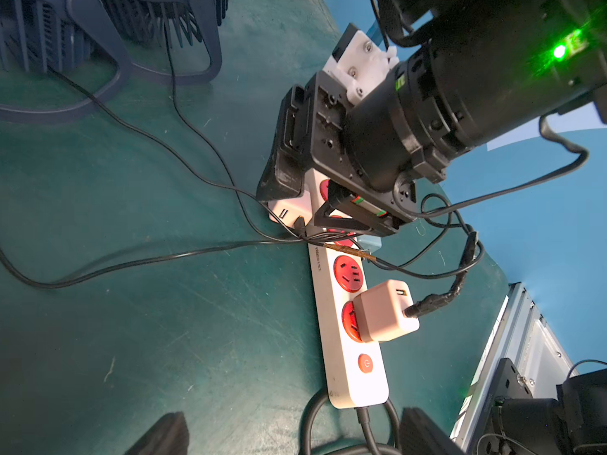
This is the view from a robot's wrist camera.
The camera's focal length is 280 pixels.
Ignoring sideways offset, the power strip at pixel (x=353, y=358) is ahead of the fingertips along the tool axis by 11.1 centimeters.
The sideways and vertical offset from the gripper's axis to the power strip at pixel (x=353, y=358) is 5.0 centimeters right and 9.5 centimeters down.
